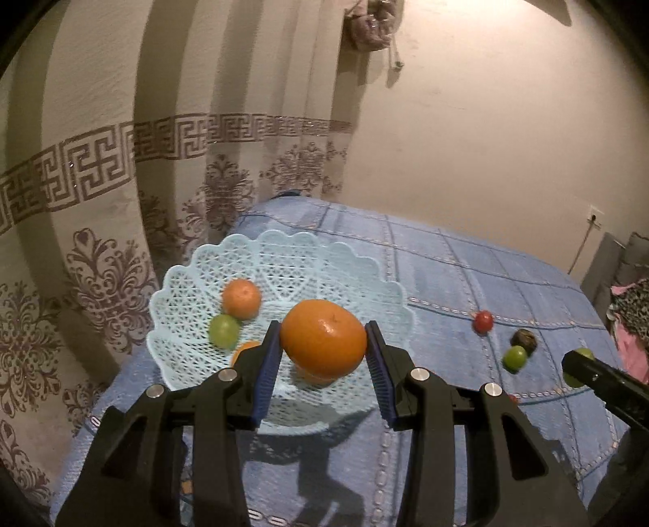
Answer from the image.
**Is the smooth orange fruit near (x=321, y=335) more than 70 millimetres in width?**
no

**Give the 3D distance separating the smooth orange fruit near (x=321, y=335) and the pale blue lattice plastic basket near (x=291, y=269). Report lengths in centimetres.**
18.0 centimetres

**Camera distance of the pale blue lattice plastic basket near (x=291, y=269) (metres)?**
0.275 metres

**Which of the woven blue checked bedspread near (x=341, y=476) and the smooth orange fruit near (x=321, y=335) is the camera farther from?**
the woven blue checked bedspread

